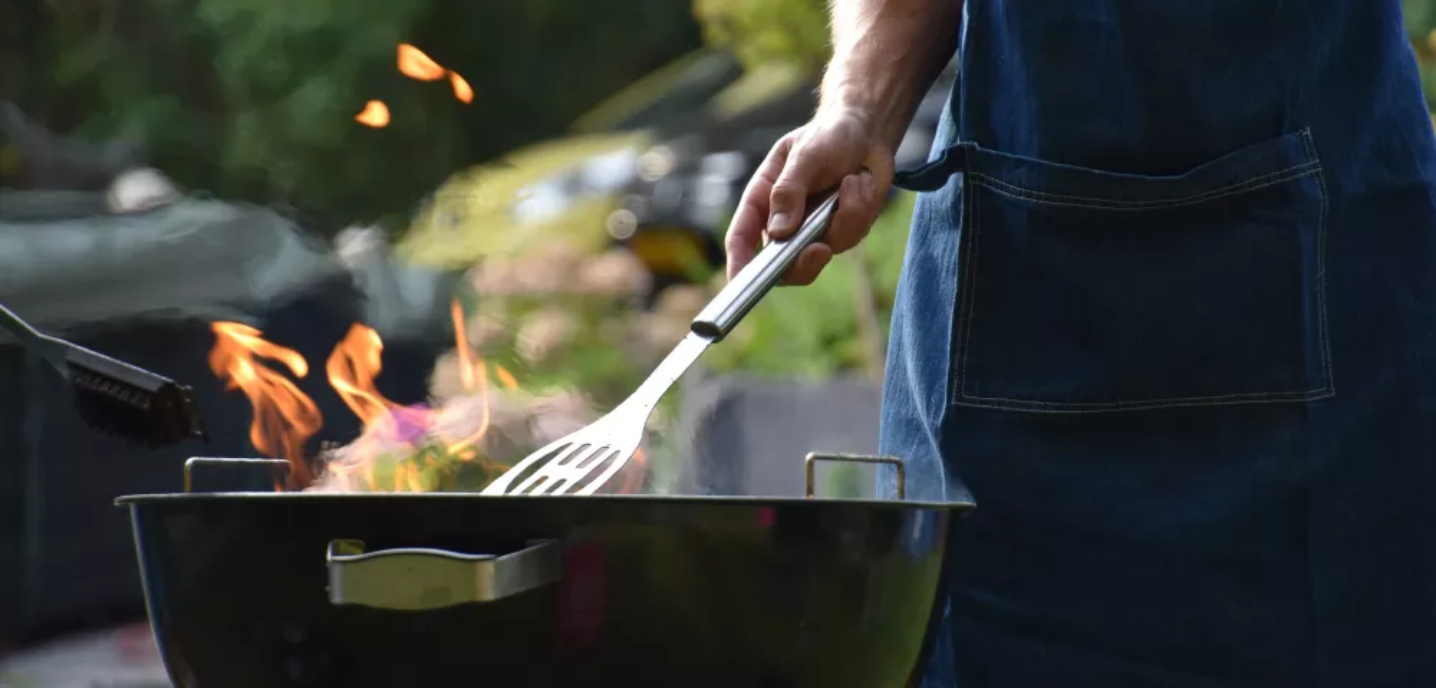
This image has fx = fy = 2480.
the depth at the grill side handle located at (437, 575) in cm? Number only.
143
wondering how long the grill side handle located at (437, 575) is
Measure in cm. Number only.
13
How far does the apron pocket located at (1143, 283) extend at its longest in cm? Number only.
27
